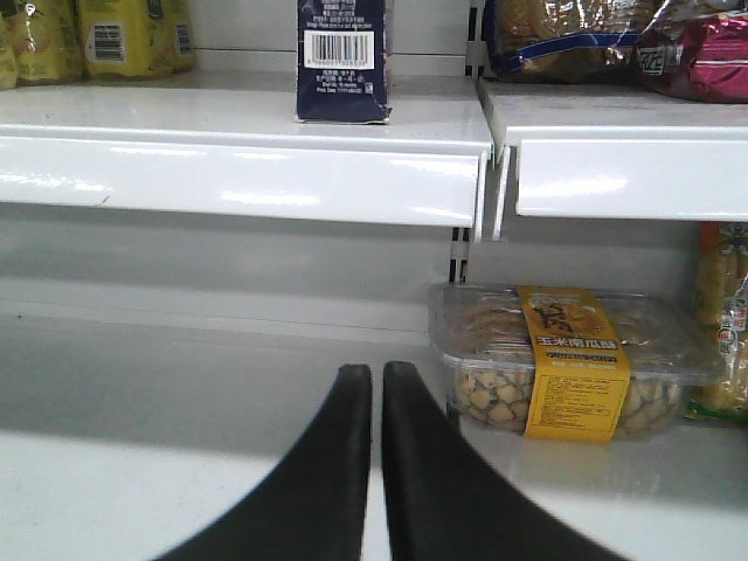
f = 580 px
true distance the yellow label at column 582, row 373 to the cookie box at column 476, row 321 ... 10.7 cm
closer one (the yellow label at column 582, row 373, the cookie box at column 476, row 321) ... the yellow label
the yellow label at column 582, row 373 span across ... 7.3 cm
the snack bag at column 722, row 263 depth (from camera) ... 53.2 cm
